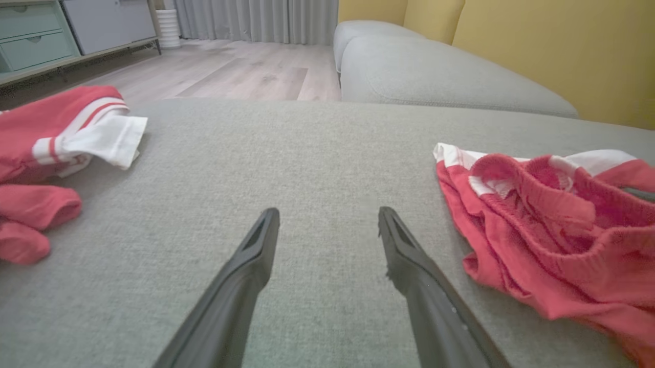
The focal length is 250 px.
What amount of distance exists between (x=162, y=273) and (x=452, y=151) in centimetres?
23.3

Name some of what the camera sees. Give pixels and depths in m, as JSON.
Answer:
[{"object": "garment", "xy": [552, 230], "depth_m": 0.138}, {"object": "yellow wall", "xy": [562, 46], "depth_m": 0.693}]

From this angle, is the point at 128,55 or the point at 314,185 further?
the point at 128,55

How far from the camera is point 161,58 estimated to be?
2.229 m

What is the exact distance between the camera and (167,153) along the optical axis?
24.5 cm

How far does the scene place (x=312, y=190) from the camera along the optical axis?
204 millimetres

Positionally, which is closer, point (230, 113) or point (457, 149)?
point (457, 149)

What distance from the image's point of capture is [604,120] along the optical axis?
0.578m

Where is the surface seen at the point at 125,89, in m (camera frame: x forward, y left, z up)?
(1.500, 1.254, 0.657)

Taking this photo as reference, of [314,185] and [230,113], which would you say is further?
[230,113]

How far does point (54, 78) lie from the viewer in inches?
64.17

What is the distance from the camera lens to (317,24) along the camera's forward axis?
310.3 centimetres

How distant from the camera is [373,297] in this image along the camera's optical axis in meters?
0.142

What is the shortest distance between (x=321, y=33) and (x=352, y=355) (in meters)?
3.727

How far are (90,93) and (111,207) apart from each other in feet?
0.533

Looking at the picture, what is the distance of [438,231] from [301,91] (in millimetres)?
1618

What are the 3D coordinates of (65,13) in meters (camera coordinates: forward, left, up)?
(1.389, 1.593, 1.108)

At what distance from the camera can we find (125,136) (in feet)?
0.756
